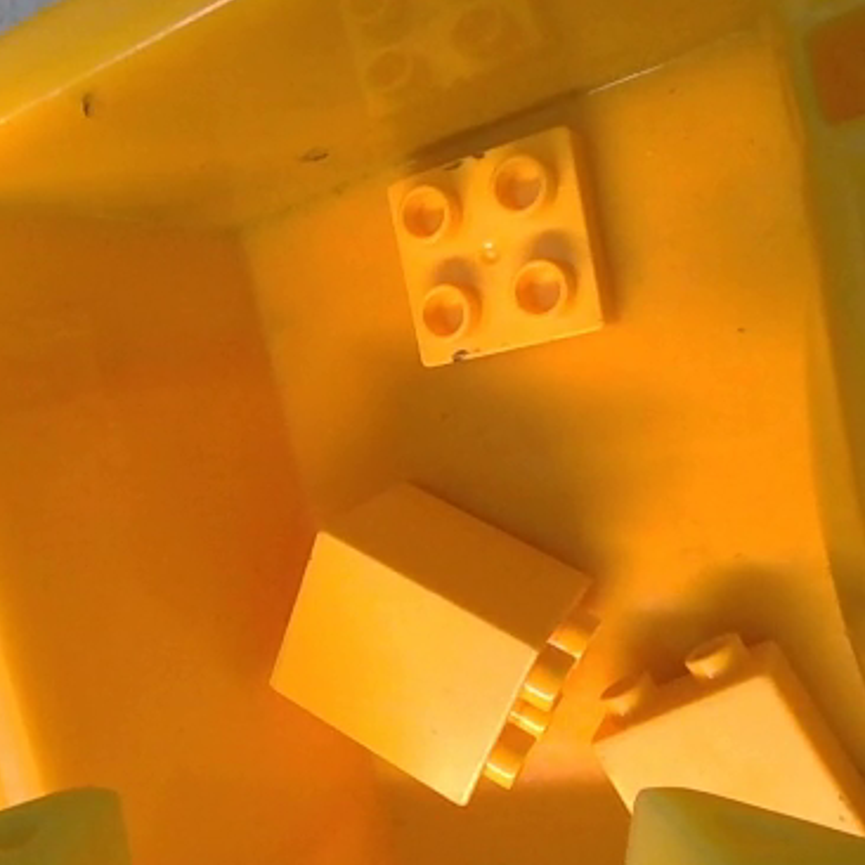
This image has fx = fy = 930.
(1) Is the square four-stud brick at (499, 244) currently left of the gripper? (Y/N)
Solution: N
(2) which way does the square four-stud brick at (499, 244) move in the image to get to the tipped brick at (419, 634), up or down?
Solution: down
